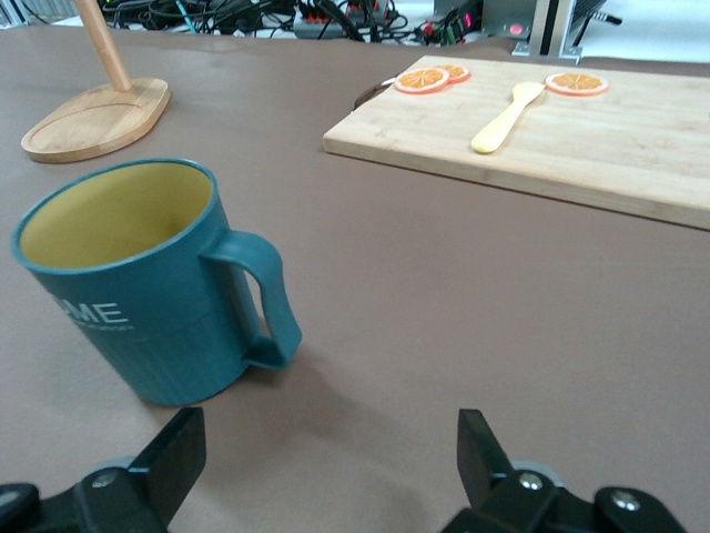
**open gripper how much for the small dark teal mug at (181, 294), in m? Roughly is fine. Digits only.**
0.08

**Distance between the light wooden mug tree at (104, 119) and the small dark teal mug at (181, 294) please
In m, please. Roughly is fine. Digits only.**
0.43

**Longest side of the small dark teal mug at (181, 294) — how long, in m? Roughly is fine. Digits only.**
0.12

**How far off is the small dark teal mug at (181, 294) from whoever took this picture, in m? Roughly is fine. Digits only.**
0.17

